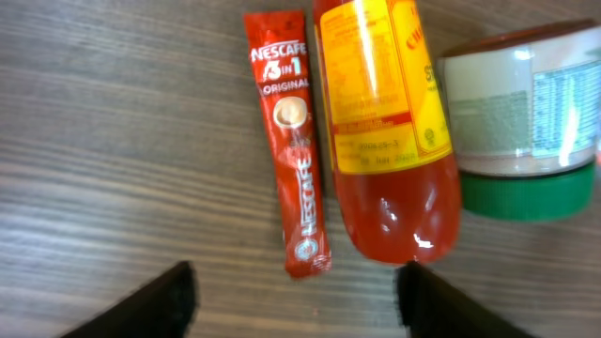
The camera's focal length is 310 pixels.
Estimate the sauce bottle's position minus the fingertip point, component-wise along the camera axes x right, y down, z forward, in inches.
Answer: (1.5, -1.6, 1.2)
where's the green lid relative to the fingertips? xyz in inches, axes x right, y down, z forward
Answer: (4.3, -0.8, 1.5)
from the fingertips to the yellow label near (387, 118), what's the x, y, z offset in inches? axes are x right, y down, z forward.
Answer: (1.4, -2.1, 1.2)
